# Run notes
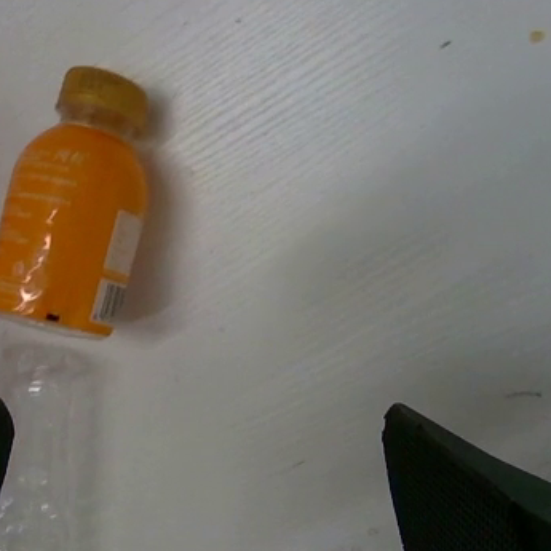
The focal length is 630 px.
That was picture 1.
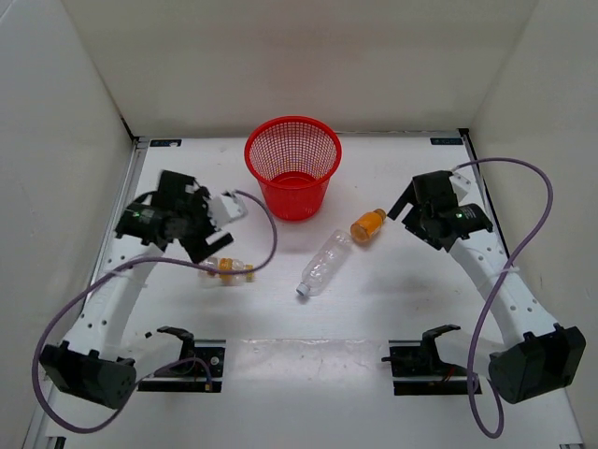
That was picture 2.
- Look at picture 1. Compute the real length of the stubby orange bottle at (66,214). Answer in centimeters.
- roughly 11.4 cm
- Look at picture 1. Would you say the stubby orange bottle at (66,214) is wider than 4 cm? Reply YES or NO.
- YES
